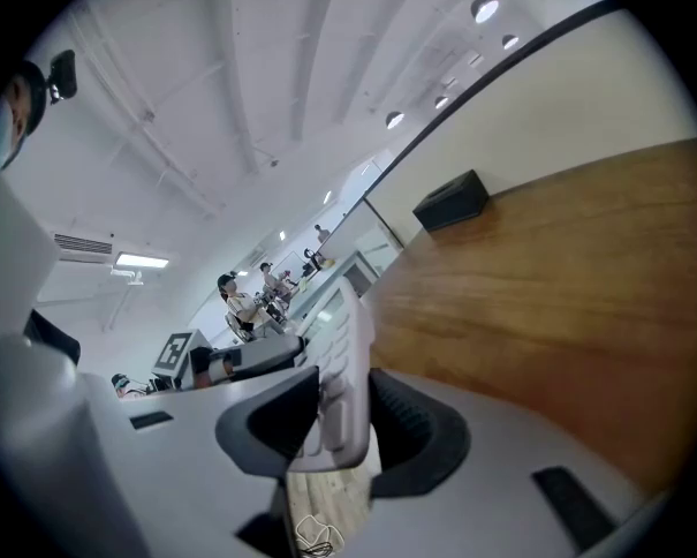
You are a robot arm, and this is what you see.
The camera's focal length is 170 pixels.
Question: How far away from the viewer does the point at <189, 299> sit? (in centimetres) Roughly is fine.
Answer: 326 cm.

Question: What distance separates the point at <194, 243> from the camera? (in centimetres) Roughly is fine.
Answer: 306 cm.

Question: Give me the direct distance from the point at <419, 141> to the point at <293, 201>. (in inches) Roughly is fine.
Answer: 159 in.

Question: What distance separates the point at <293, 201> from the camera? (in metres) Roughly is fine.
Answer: 3.89 m.

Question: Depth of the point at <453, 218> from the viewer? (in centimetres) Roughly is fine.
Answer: 45 cm.

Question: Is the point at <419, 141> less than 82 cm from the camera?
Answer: Yes.

